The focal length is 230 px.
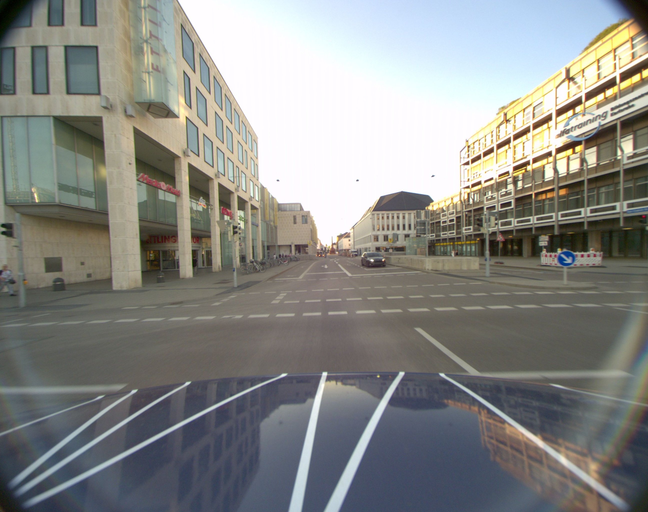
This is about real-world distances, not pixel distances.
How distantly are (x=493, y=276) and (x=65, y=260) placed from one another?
26.3m

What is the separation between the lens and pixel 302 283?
45.6 ft

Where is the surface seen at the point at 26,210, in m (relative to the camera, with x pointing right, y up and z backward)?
(-15.88, 2.55, -12.08)

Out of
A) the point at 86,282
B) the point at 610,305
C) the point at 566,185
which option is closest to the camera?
the point at 610,305

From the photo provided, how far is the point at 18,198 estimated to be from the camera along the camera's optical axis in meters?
11.8

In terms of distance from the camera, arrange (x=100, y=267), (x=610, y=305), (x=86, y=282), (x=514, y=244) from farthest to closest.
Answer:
(x=514, y=244), (x=100, y=267), (x=86, y=282), (x=610, y=305)

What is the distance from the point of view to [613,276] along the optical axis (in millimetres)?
12794

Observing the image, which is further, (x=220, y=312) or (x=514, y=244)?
(x=514, y=244)

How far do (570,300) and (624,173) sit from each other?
79.6ft

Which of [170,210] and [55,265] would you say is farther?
[170,210]

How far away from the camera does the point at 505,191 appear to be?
34340mm

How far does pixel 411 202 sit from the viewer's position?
68638 mm

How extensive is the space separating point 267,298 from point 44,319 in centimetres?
686

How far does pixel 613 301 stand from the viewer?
6641 millimetres

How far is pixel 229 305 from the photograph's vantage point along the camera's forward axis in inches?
330

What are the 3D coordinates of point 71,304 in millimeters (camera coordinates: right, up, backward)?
(-10334, -1881, -9280)

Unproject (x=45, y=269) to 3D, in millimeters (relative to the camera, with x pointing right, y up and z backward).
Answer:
(-16508, -651, -13411)

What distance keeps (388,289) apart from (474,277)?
5.90m

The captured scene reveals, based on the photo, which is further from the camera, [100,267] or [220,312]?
[100,267]

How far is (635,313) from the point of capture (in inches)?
215

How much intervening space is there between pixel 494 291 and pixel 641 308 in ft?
10.5

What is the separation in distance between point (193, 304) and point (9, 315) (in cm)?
589

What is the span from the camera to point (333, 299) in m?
8.46
